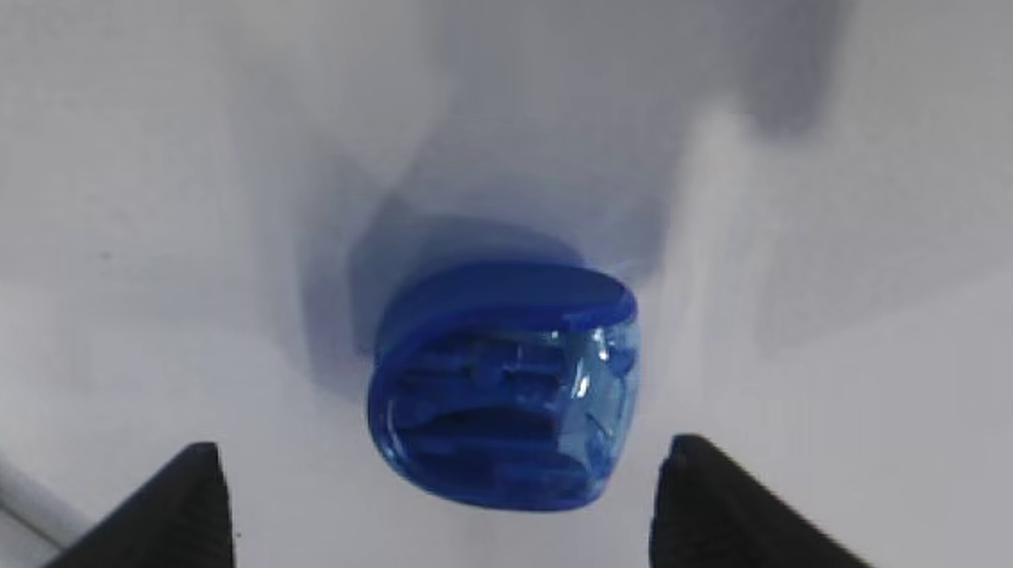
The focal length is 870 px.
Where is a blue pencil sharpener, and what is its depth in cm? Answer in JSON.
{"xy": [506, 372], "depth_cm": 12.6}
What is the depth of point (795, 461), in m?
0.152
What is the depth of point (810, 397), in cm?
14.7
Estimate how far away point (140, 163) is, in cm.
12.9
